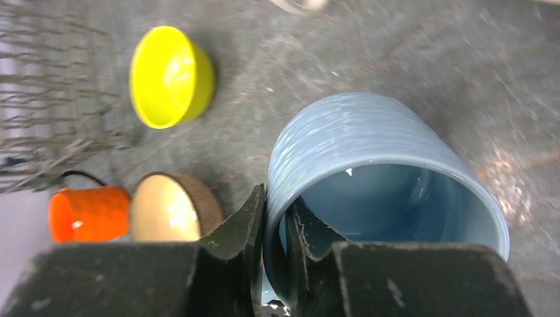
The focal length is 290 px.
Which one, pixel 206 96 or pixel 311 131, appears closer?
pixel 311 131

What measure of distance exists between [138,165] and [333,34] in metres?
0.347

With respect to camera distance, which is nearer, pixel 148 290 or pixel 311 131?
pixel 148 290

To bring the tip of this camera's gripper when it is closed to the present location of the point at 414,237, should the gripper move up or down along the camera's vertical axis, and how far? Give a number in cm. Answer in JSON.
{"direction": "down", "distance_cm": 2.6}

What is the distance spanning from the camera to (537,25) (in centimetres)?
18.6

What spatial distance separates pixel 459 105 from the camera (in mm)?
211

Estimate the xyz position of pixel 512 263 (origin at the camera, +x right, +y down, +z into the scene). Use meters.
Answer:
(0.165, 0.073, 0.199)

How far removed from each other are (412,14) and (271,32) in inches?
5.38

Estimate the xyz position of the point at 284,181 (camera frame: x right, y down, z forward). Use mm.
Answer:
(2, 9, 114)

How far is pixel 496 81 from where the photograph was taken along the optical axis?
0.199 meters

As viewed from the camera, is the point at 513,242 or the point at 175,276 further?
the point at 513,242

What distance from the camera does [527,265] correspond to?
19.5 cm

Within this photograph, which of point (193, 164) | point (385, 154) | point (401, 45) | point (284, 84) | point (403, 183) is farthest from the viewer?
point (193, 164)

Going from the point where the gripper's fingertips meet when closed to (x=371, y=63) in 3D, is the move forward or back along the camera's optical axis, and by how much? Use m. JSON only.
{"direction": "forward", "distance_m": 0.095}

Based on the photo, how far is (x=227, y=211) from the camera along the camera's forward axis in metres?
0.343

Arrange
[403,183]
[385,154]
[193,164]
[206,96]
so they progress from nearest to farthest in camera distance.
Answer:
[385,154] < [403,183] < [206,96] < [193,164]

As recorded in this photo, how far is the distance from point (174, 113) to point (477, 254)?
369mm

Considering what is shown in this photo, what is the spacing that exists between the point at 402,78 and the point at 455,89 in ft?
0.129

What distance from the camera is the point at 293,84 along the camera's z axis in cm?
28.7

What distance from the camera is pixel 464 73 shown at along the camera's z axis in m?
0.209

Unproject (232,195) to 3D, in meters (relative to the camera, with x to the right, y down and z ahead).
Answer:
(-0.054, 0.043, 0.338)

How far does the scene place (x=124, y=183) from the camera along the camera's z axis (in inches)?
18.36

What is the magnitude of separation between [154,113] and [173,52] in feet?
0.257

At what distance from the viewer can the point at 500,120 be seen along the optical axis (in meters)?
0.199

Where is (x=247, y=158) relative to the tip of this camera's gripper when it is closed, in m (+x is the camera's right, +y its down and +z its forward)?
(-0.033, -0.018, 0.174)

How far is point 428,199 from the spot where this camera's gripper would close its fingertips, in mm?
84

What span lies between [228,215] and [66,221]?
27.8cm
